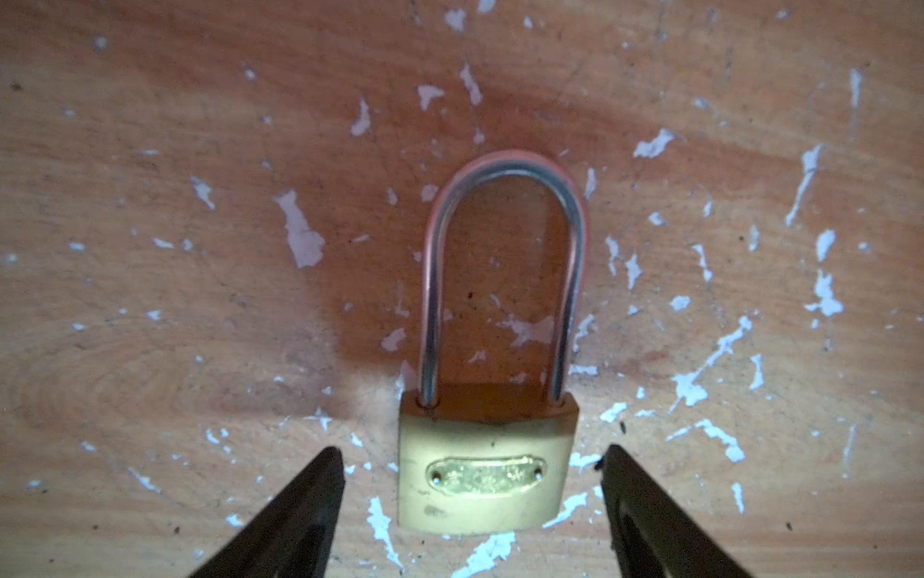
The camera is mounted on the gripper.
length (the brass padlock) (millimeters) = 114
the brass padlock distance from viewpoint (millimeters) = 98
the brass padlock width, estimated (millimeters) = 46
